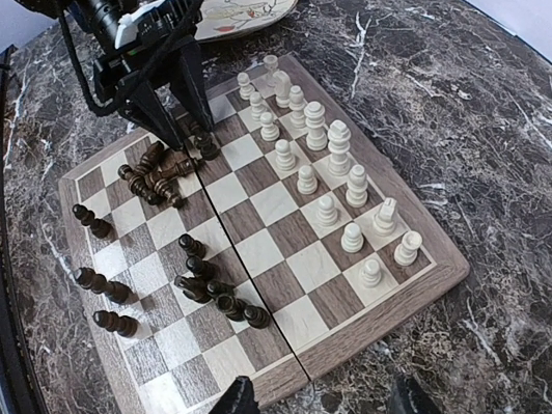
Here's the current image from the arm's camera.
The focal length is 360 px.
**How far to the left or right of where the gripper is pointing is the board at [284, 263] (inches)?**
Left: 1 inch.

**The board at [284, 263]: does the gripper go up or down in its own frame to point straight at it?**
The gripper should go down.

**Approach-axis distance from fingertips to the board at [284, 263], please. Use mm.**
155 millimetres.

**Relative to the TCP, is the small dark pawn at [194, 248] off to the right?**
Nope.

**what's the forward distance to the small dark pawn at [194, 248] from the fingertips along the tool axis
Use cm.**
15 centimetres.

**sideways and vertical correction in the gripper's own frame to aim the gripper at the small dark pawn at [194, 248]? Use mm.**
Move 95 millimetres left and 44 millimetres down.

